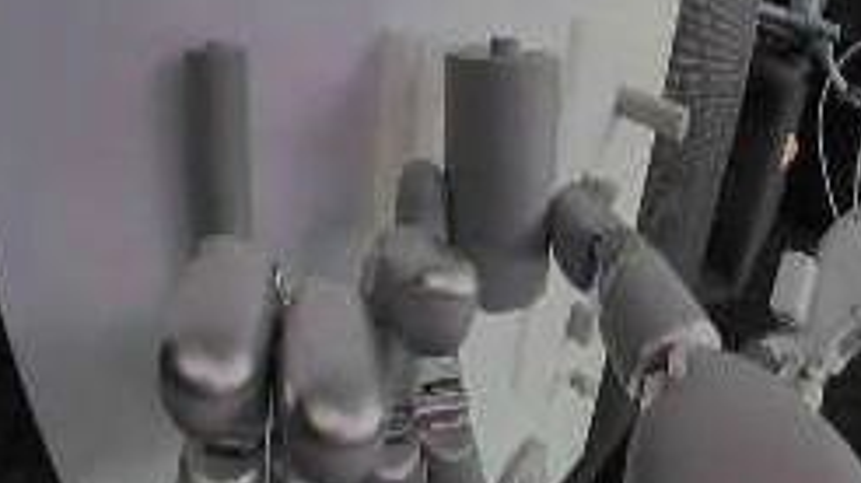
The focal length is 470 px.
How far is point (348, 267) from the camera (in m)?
0.149
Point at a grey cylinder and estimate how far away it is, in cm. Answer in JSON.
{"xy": [505, 96], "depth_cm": 12.3}
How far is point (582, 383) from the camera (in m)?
0.336
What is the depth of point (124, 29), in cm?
7.4
